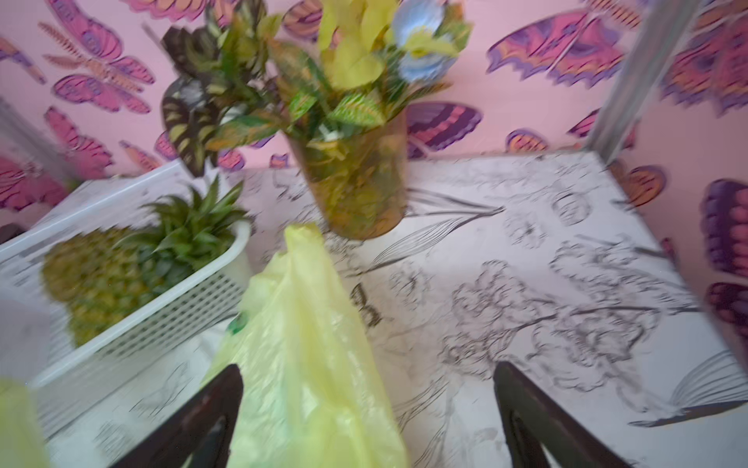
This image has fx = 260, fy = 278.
Q: Based on the wrist camera image, which vertical direction must the end effector shift to point directly at the plastic bag at column 315, row 410?
A: down
Q: Relative to the hand, does the pineapple at column 107, row 270 fall on the left or right?
A: left
Q: I need to line up with the white basket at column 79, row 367. How far sideways? Measure in cm. Digits only. Count right as positive.
A: -28.3
Q: State whether the plastic bag at column 315, row 410 appears left or right of the gripper.
A: left
